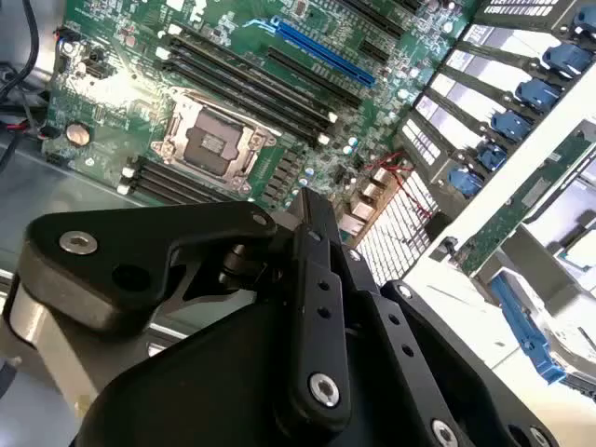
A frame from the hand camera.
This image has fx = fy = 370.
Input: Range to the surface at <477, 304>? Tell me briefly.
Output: Approximately 33.7 cm.
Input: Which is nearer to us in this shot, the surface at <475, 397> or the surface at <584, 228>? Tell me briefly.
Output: The surface at <475, 397>, I think.
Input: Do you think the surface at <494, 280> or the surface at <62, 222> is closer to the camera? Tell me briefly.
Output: The nearer one is the surface at <62, 222>.
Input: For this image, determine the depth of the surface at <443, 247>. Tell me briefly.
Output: It's 22.1 cm away.
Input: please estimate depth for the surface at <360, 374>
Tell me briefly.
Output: 7.9 cm.
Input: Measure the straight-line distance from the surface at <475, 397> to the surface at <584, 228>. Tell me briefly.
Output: Looks like 42.6 cm.
